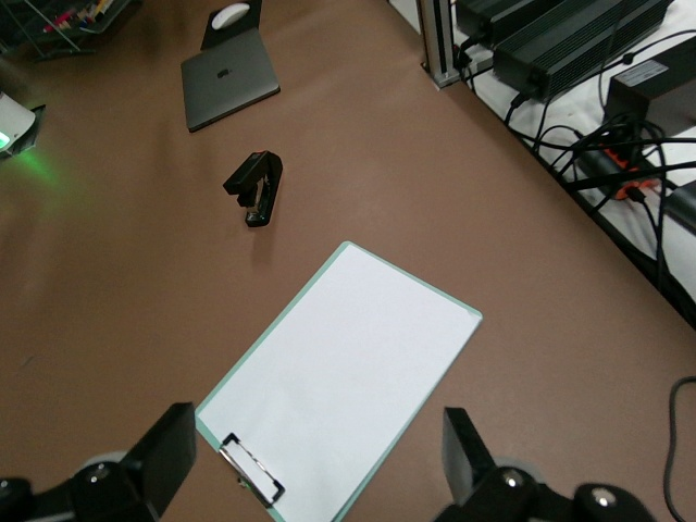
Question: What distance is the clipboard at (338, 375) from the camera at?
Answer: 49 cm.

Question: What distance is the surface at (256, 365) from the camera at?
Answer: 53 cm.

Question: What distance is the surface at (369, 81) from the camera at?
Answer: 81 cm.

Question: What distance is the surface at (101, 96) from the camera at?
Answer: 111 cm.

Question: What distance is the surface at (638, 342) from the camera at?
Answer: 42 cm.

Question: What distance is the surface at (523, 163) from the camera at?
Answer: 59 cm.

